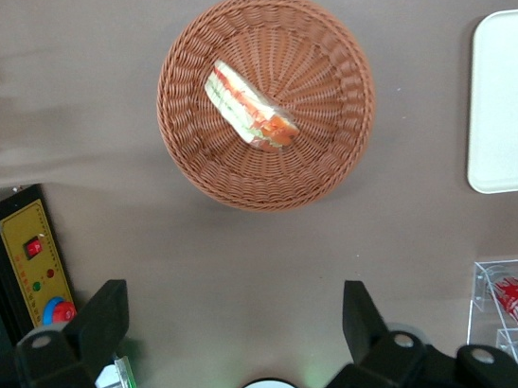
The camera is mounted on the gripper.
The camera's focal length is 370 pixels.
1. Would the gripper need to open wider for the sandwich than for the basket @ (x=319, y=59)?
No
2. Is the sandwich less likely than the basket @ (x=319, y=59) to fit entirely within the robot hand?
No
